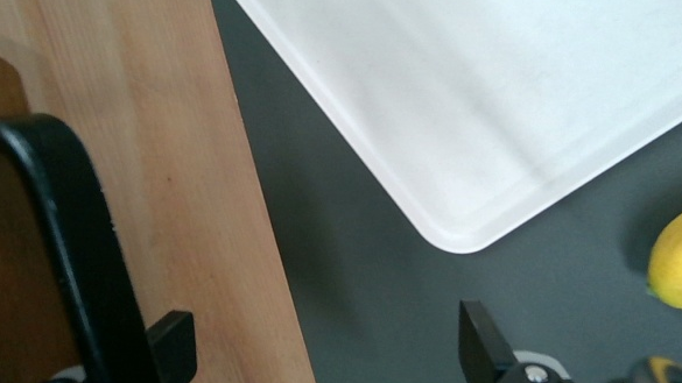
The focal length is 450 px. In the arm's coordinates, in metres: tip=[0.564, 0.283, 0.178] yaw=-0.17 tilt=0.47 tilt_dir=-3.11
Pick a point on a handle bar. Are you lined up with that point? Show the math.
Handle bar: pixel (72, 247)
Where the gripper would land: (459, 172)
Error right in the image ≈ -0.015 m
Error up in the image ≈ 0.048 m (measured parallel to the ground, though from here the point appears below the landing spot)
Image right, in the arm's axes = (cos(yaw), sin(yaw)) = (cos(-0.17), sin(-0.17)) = (0.986, -0.169)
Image up, in the arm's axes = (-sin(yaw), cos(yaw)) = (0.169, 0.986)
Move = error right × image right + error up × image up = -0.015 × (0.986, -0.169) + 0.048 × (0.169, 0.986) = (-0.007, 0.050) m
New position = tip + move = (0.564, 0.283) + (-0.007, 0.050) = (0.557, 0.333) m
Length of the move = √((-0.007)² + 0.050²) = 0.050 m
Lined up (within 0.02 m)? 0.050 ≥ 0.02, so no
